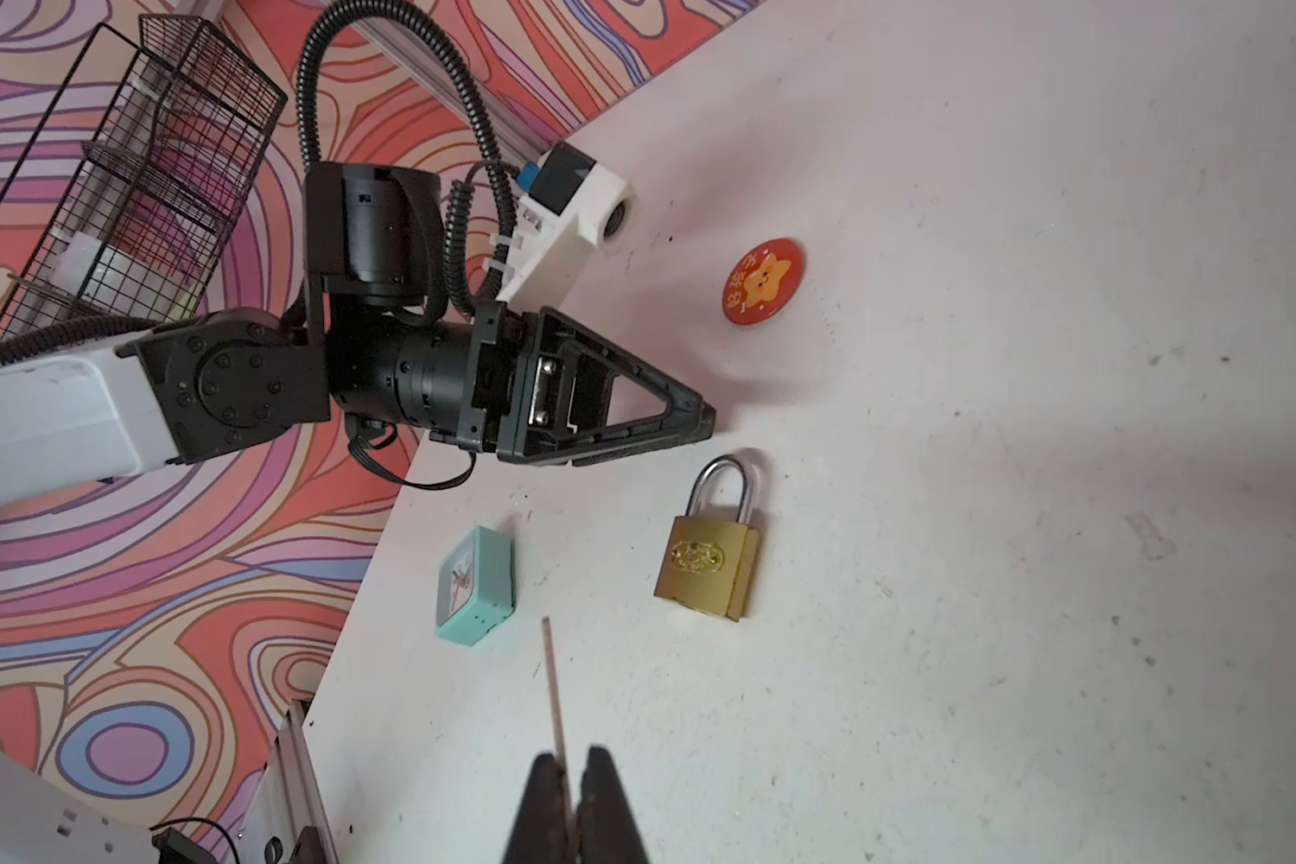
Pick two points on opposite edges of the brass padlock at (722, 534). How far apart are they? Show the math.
True size ≈ 4.2 cm
Opposite edges: (674, 522), (757, 544)
Size in the image = √((757 − 674)² + (544 − 522)²) = 86 px
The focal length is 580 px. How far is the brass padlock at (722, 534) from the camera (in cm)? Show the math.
Depth = focal length × true size / size in the image = 580 × 4.2 / 86 = 28.3 cm
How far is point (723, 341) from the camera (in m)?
0.337
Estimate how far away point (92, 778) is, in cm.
61.3
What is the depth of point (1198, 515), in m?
0.158
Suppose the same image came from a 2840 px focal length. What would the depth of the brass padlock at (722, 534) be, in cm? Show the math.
Depth = focal length × true size / size in the image = 2840 × 4.2 / 86 = 138.7 cm
